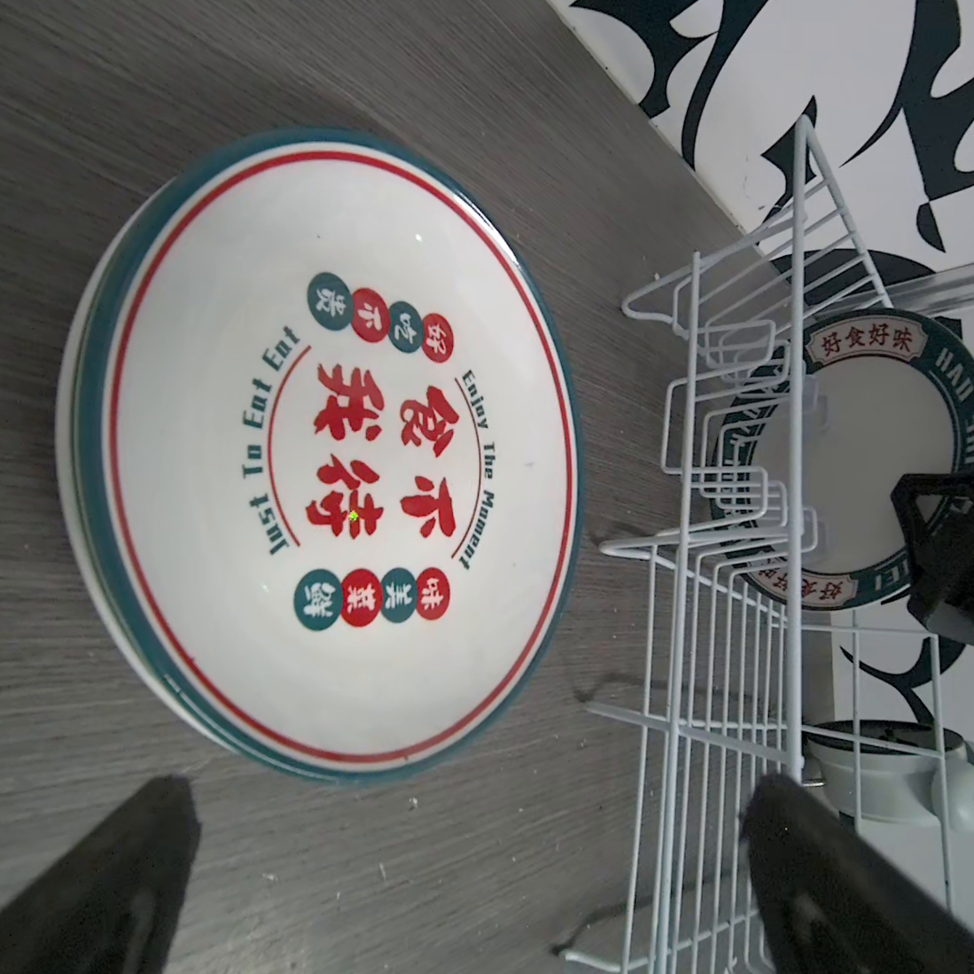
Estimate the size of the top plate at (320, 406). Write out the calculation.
Real size ≈ 18.9 cm
Opposite edges: (282, 133), (362, 773)
Size in the image = √((362 − 282)² + (773 − 133)²) = 645 px
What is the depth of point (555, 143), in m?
0.350
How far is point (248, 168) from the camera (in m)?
0.181
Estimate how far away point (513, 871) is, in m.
0.276
